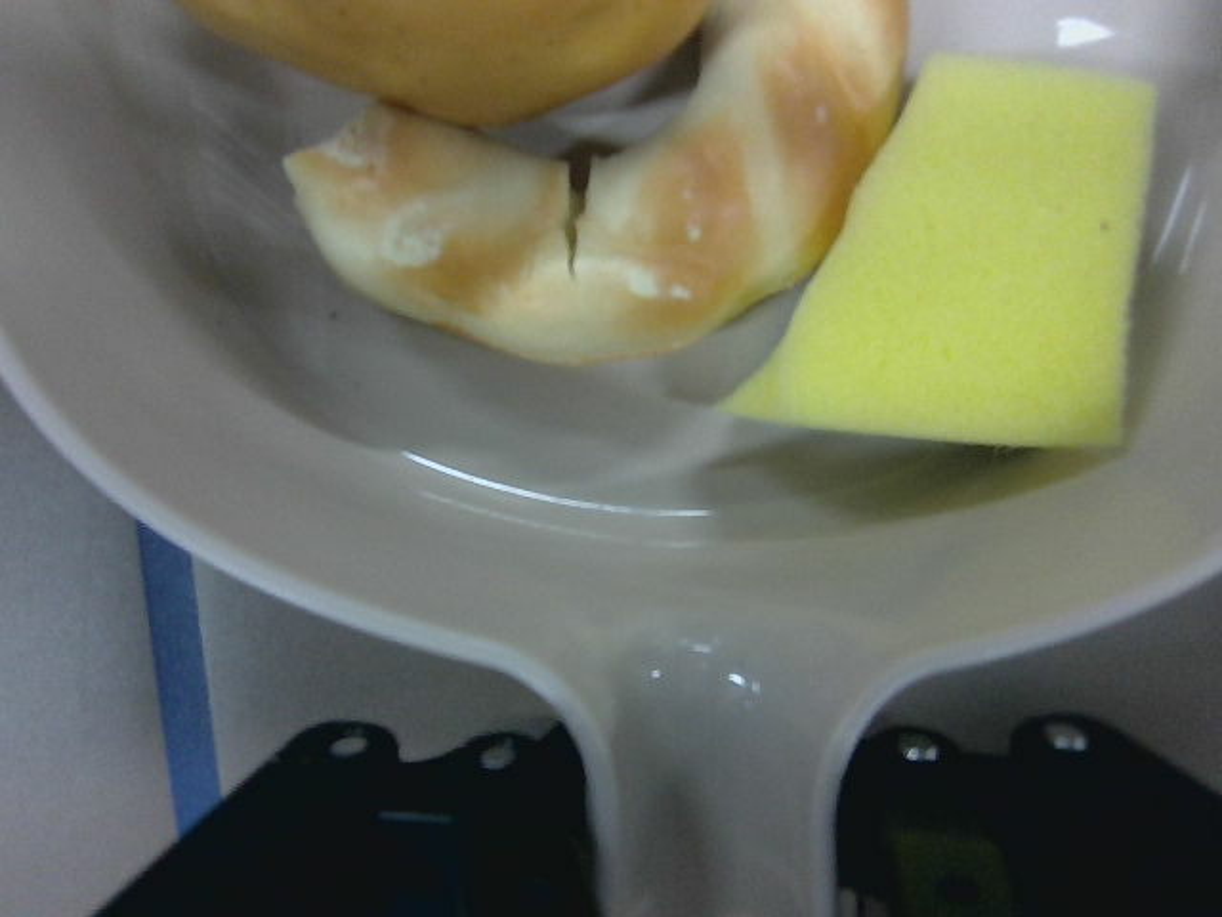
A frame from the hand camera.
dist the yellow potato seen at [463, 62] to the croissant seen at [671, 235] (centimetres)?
approximately 3.9 cm

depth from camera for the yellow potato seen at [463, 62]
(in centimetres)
approximately 12.3 cm

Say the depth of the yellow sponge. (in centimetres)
approximately 13.7 cm

